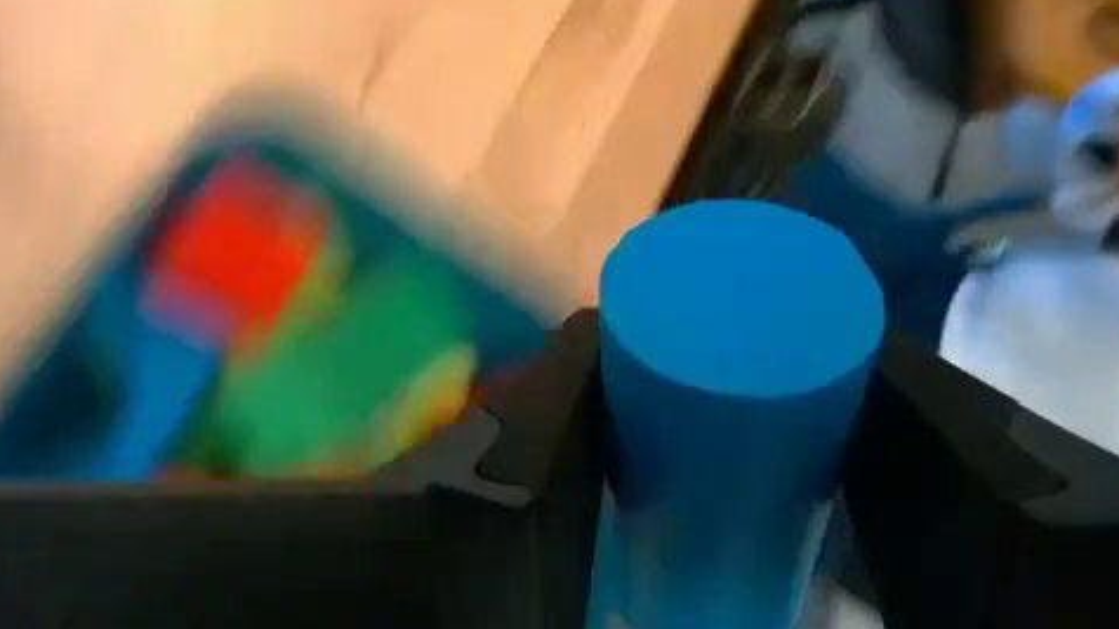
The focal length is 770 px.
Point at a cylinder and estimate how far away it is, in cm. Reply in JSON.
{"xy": [743, 314], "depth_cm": 7.9}
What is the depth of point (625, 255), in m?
0.086
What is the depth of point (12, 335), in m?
0.198
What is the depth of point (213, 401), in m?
0.173
